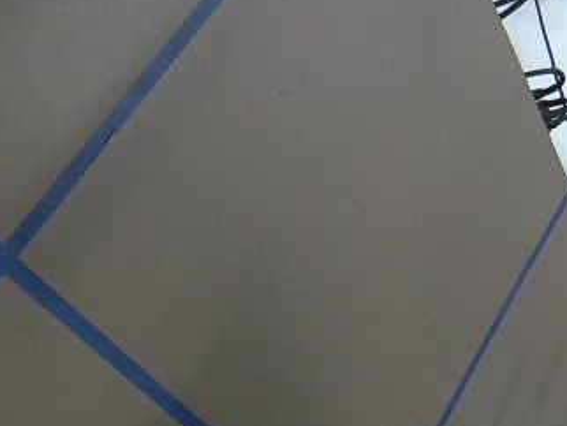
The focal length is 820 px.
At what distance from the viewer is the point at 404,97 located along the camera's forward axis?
58.4 cm

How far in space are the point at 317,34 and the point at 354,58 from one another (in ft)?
0.12

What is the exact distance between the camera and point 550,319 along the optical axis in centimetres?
78.0

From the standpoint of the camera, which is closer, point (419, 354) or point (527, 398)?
point (419, 354)

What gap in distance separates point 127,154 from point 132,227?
0.04 metres

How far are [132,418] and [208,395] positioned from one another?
5.5 cm

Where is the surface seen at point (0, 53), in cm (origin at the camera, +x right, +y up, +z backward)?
(-12.9, 7.2, -37.3)

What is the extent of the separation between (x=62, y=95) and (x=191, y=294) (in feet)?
0.45

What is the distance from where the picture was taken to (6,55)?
376 mm

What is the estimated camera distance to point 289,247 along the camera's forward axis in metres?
0.52

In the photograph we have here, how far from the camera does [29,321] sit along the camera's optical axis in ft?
1.30

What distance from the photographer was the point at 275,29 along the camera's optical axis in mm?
490

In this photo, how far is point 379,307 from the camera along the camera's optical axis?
59.2 cm

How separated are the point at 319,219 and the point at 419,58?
145 mm

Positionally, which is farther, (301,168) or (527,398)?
(527,398)

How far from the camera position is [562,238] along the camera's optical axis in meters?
0.78

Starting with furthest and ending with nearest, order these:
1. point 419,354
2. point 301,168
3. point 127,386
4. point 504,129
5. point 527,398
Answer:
point 527,398, point 504,129, point 419,354, point 301,168, point 127,386

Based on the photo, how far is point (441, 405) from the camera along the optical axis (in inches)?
26.23

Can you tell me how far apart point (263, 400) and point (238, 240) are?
0.11m

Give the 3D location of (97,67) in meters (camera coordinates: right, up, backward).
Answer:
(-0.092, 0.072, -0.409)

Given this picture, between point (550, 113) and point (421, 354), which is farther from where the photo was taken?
point (550, 113)

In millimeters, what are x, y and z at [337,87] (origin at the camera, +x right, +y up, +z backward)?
(35, 81, -533)

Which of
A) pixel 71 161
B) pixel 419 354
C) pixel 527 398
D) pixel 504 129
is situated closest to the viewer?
pixel 71 161
